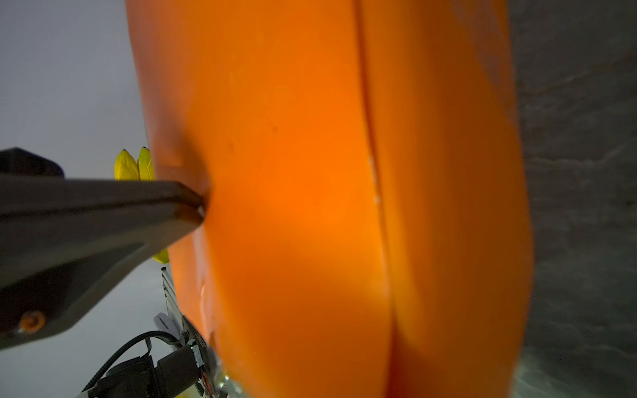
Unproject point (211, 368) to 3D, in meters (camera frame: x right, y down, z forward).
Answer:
(-0.191, 0.286, 0.385)

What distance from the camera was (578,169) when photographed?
66 millimetres

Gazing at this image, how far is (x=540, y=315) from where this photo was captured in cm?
7.6

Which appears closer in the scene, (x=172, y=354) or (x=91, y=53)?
(x=172, y=354)

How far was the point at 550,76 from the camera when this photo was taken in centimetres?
6.7

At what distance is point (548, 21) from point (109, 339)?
886 mm

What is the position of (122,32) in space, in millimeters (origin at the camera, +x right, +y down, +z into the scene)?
(-450, -335, 502)

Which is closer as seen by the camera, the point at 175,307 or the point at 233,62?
the point at 233,62

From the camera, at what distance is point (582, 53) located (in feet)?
0.204

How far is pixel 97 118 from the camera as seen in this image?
492mm

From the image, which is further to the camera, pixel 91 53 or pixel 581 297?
pixel 91 53

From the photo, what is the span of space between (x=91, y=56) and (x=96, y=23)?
2.67 inches

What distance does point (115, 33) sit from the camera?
19.53 inches

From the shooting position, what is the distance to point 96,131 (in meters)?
0.493

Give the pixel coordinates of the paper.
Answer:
(310,206)

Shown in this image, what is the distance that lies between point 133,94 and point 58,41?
0.444 ft

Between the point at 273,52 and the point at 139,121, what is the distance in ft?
2.177

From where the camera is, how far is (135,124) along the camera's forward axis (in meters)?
0.529
